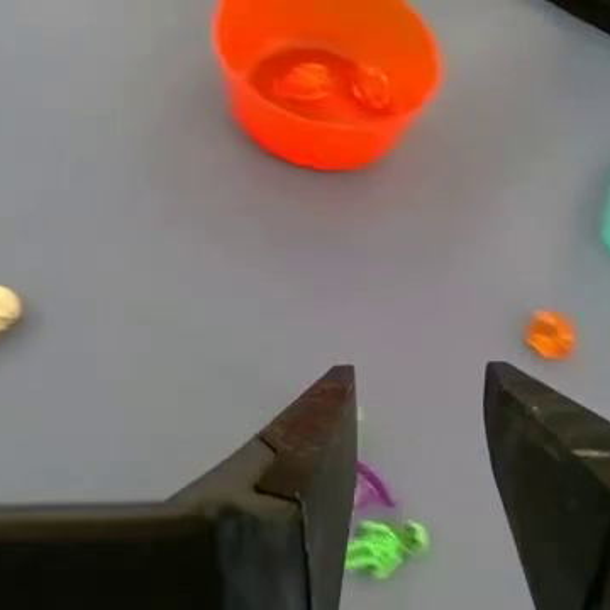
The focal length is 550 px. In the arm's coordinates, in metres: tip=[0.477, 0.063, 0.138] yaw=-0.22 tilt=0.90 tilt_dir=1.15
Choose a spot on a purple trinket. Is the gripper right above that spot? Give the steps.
Purple trinket: at (371, 485)
Where the gripper would land: (313, 509)
Offset right in the picture ~ 0.023 m
Offset up in the picture ~ 0.010 m
Picture right, in the arm's axes = (cos(yaw), sin(yaw)) = (cos(-0.22), sin(-0.22)) = (0.976, -0.218)
Picture up, in the arm's axes = (-sin(yaw), cos(yaw)) = (0.218, 0.976)
Move = offset right * picture right + offset up * picture up = 0.023 * (0.976, -0.218) + 0.010 * (0.218, 0.976) = (0.025, 0.005) m
Goal = tip + move = (0.477, 0.063) + (0.025, 0.005) = (0.502, 0.068) m
Distance to move = sqrt(0.025**2 + 0.005**2) = 0.025 m
Lined up (within 0.02 m)? 0.025 >= 0.02, so no
